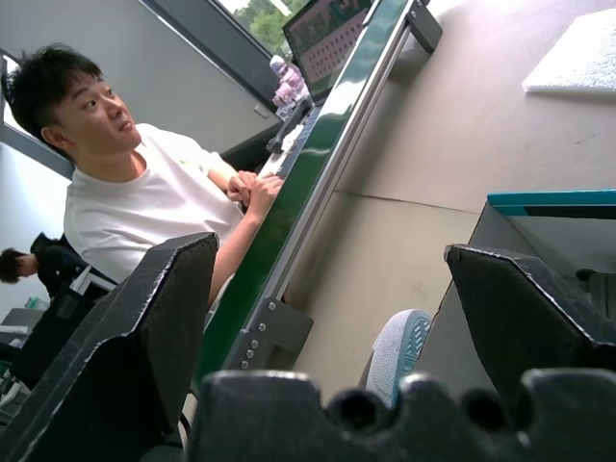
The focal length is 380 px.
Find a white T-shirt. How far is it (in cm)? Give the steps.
Location: (114, 220)
Opposite edges: (65, 226), (206, 175)
Span in the image = sqrt((206 - 65)**2 + (226 - 175)**2) = 150 px
Real span ~ 33.7 cm
Distance from the camera = focal length * real span / span in the image = 380 * 33.7 / 150 = 85.4 cm
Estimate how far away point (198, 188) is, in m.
0.942
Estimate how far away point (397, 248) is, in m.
0.380
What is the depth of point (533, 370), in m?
0.069
